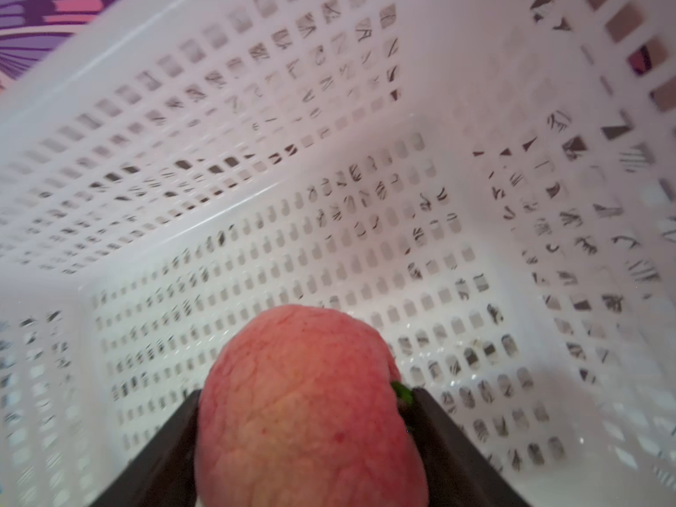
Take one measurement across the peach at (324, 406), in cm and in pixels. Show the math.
Real size: about 4.7 cm
Edges: (199, 406), (397, 406)
Size in pixels = 397 - 199 = 198 px
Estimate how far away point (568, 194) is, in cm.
10.9
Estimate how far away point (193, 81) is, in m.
0.12
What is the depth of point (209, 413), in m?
0.07
